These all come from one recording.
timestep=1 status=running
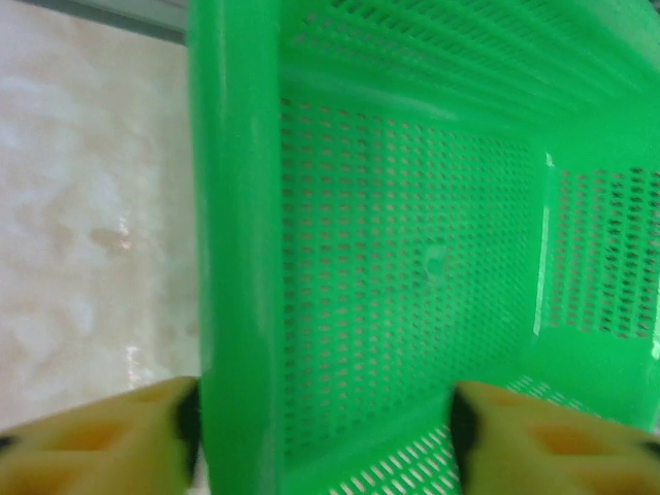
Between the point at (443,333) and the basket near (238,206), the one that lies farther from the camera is the point at (443,333).
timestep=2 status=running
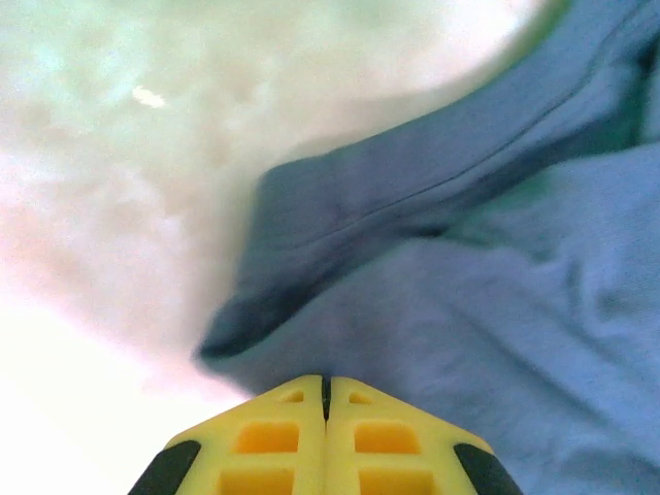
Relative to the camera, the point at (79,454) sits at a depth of 10.1 centimetres.
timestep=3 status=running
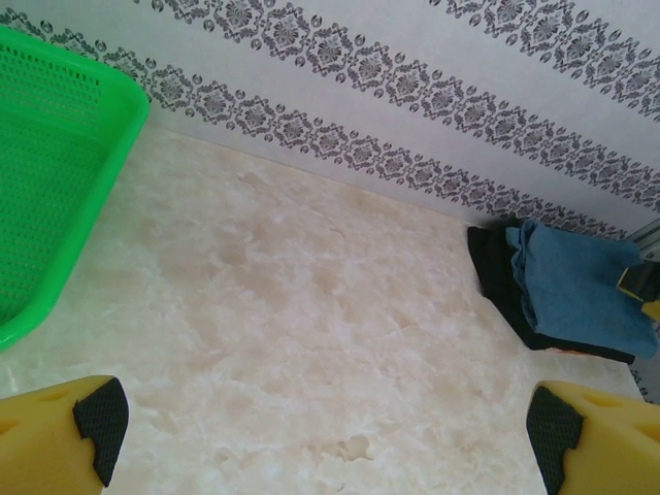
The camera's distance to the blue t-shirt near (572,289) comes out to 66.5 centimetres.
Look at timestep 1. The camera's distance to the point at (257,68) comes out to 6.8 centimetres.
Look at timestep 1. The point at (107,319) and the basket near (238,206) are 10.4 centimetres apart.
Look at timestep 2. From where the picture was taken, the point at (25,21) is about 9.2 centimetres away.
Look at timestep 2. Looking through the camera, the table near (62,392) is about 9.9 centimetres away.
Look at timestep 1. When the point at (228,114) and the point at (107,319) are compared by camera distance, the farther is the point at (107,319).
